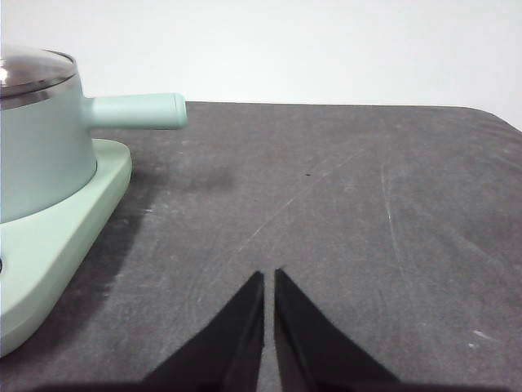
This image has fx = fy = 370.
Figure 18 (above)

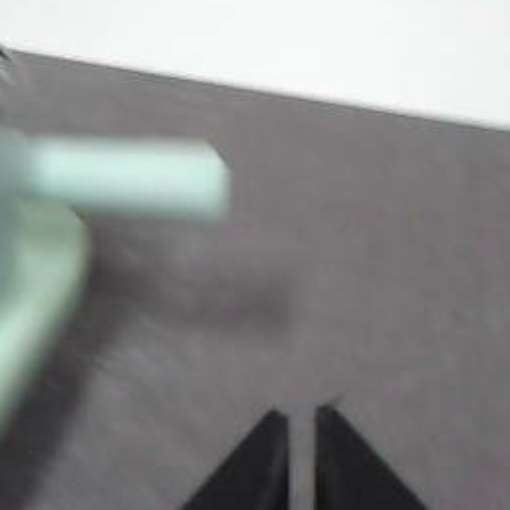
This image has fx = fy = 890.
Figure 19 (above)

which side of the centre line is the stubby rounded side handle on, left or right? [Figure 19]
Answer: left
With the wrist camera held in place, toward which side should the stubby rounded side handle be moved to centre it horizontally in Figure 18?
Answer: right
